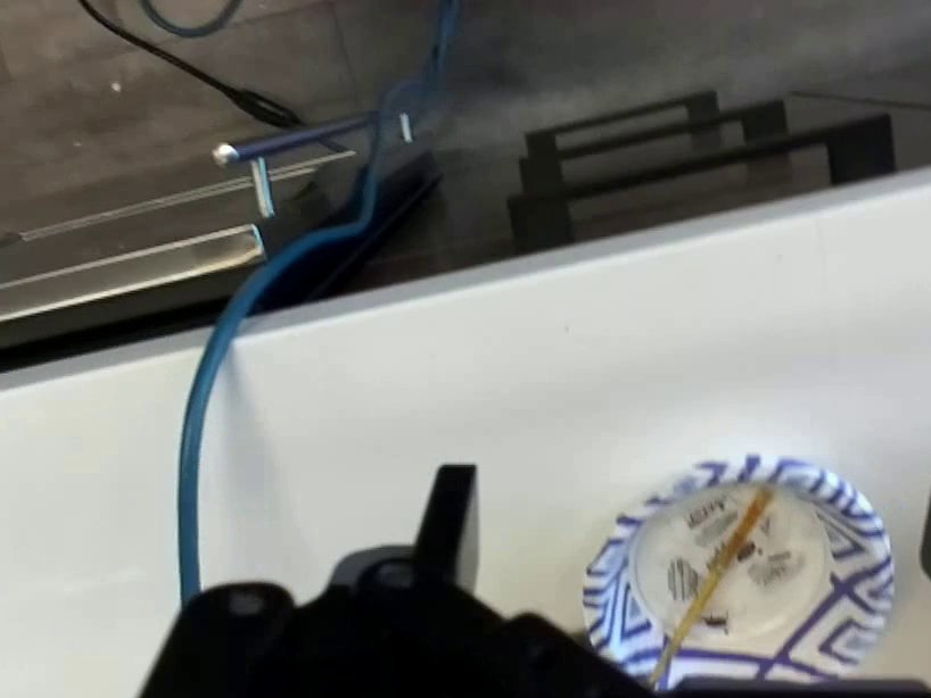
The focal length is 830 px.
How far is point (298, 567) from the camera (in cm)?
43.0
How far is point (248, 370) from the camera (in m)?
0.39
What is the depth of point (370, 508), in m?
0.42
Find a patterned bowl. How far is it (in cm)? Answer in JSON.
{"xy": [797, 609], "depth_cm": 43.8}
